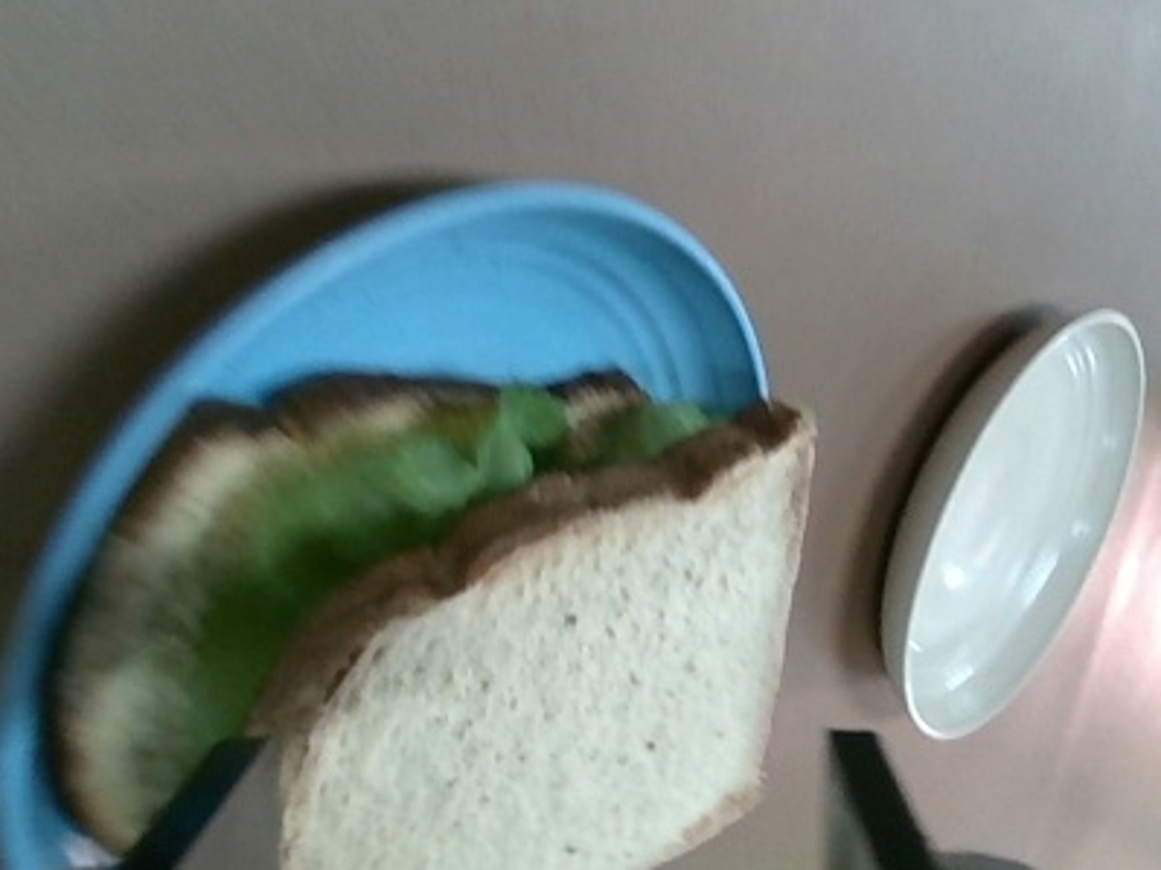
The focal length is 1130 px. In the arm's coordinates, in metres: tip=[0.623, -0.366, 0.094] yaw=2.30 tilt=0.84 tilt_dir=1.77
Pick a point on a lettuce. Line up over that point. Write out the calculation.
Lettuce: pixel (385, 513)
Going straight down, the gripper lands at: (407, 652)
Offset right in the picture ≈ 0.017 m
Offset up in the picture ≈ 0.005 m
Picture right, in the arm's axes = (cos(yaw), sin(yaw)) = (cos(2.30), sin(2.30)) = (-0.666, 0.746)
Picture up, in the arm's axes = (-sin(yaw), cos(yaw)) = (-0.746, -0.666)
Move = offset right × picture right + offset up × picture up = 0.017 × (-0.666, 0.746) + 0.005 × (-0.746, -0.666) = (-0.015, 0.009) m
Target = tip + move = (0.623, -0.366) + (-0.015, 0.009) = (0.608, -0.357) m
Length of the move = √((-0.015)² + 0.009²) = 0.017 m
Lined up to begin with (within 0.02 m)? 0.017 < 0.02, so yes
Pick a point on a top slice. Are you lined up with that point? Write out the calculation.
Top slice: pixel (560, 720)
Going straight down, the gripper lands at: (407, 652)
Offset right in the picture ≈ 0.030 m
Offset up in the picture ≈ -0.034 m
Picture right, in the arm's axes = (cos(yaw), sin(yaw)) = (cos(2.30), sin(2.30)) = (-0.666, 0.746)
Picture up, in the arm's axes = (-sin(yaw), cos(yaw)) = (-0.746, -0.666)
Move = offset right × picture right + offset up × picture up = 0.030 × (-0.666, 0.746) + (-0.034) × (-0.746, -0.666) = (0.005, 0.045) m
Target = tip + move = (0.623, -0.366) + (0.005, 0.045) = (0.628, -0.321) m
Length of the move = √(0.005² + 0.045²) = 0.045 m
Lined up (within 0.02 m)? 0.045 ≥ 0.02, so no
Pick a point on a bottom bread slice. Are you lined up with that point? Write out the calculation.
Bottom bread slice: pixel (123, 629)
Going straight down, the gripper lands at: (407, 652)
Offset right in the picture ≈ -0.032 m
Offset up in the picture ≈ 0.002 m
Picture right, in the arm's axes = (cos(yaw), sin(yaw)) = (cos(2.30), sin(2.30)) = (-0.666, 0.746)
Picture up, in the arm's axes = (-sin(yaw), cos(yaw)) = (-0.746, -0.666)
Move = offset right × picture right + offset up × picture up = -0.032 × (-0.666, 0.746) + 0.002 × (-0.746, -0.666) = (0.020, -0.025) m
Target = tip + move = (0.623, -0.366) + (0.020, -0.025) = (0.643, -0.391) m
Length of the move = √(0.020² + (-0.025)²) = 0.032 m
Lined up (within 0.02 m)? 0.032 ≥ 0.02, so no
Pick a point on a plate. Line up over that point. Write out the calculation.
Plate: pixel (501, 266)
Going straight down, the gripper lands at: (407, 652)
Offset right in the picture ≈ 0.068 m
Offset up in the picture ≈ 0.033 m
Picture right, in the arm's axes = (cos(yaw), sin(yaw)) = (cos(2.30), sin(2.30)) = (-0.666, 0.746)
Picture up, in the arm's axes = (-sin(yaw), cos(yaw)) = (-0.746, -0.666)
Move = offset right × picture right + offset up × picture up = 0.068 × (-0.666, 0.746) + 0.033 × (-0.746, -0.666) = (-0.070, 0.029) m
Target = tip + move = (0.623, -0.366) + (-0.070, 0.029) = (0.553, -0.337) m
Length of the move = √((-0.070)² + 0.029²) = 0.076 m
Lined up to begin with (within 0.02 m)? 0.076 ≥ 0.02, so no
